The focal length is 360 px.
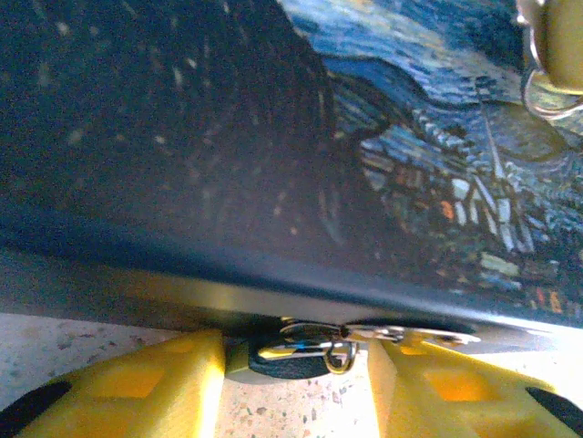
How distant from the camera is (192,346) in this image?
8.0 cm

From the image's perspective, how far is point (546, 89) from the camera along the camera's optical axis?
0.217 feet

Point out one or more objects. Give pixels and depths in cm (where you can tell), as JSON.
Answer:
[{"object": "padlock", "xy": [289, 356], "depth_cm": 8.6}, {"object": "little silver ring", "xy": [543, 90]}, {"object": "shiny clasp", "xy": [411, 336], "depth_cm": 7.0}]

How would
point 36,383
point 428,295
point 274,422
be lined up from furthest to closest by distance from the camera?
point 274,422, point 36,383, point 428,295

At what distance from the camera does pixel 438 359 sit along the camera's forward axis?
73 mm

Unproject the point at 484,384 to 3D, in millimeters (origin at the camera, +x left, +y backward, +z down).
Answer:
(-36, -65, 31)

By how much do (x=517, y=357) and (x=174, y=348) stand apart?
15.4 cm

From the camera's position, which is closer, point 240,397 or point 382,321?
point 382,321

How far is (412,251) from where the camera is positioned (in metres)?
0.056

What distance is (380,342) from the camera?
0.271 ft

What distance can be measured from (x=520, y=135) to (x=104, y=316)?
3.78 inches

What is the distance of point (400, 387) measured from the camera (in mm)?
67

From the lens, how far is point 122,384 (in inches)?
2.73

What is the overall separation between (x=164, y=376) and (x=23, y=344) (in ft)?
0.133

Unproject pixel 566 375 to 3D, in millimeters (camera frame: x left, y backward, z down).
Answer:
(-132, -169, 76)

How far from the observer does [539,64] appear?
0.201 feet

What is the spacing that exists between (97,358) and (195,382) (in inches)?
1.36

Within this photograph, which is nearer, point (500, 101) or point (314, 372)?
point (500, 101)
